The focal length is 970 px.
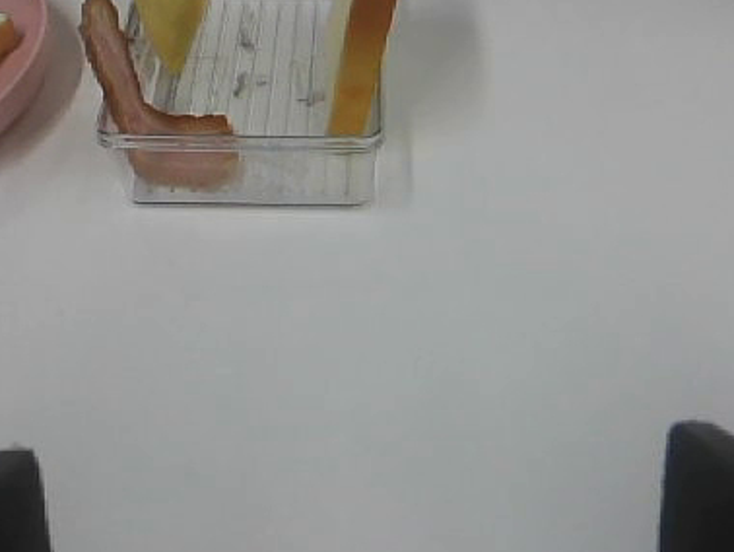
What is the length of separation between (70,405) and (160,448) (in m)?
0.045

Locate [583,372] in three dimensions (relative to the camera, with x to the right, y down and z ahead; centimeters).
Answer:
(9.2, 4.1, 41.7)

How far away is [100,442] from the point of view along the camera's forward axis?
1.291 feet

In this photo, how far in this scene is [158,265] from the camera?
0.452m

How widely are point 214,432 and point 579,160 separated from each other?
0.234 m

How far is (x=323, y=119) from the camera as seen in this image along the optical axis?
51.6 cm

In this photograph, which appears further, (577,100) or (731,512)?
(577,100)

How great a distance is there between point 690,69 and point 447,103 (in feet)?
0.455

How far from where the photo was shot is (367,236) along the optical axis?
465 millimetres

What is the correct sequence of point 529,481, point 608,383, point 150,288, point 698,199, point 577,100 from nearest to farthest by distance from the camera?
1. point 529,481
2. point 608,383
3. point 150,288
4. point 698,199
5. point 577,100

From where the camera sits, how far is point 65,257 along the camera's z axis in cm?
45.5

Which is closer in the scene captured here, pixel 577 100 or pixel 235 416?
pixel 235 416

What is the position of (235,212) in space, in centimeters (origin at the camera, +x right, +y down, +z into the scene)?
(-6.4, -3.1, 47.3)

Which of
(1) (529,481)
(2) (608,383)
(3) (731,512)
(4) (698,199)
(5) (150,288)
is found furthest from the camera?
(4) (698,199)

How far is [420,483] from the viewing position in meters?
0.383

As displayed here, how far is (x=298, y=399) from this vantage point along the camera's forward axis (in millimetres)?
407

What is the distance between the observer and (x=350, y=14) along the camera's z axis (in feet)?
1.425

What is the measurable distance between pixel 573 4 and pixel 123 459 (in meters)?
0.376

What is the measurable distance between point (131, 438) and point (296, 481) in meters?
0.071

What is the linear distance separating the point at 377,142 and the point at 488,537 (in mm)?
182

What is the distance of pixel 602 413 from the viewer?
15.92 inches

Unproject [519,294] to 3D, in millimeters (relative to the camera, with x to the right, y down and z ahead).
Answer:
(69, 8, 443)

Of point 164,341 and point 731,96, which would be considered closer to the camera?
point 164,341
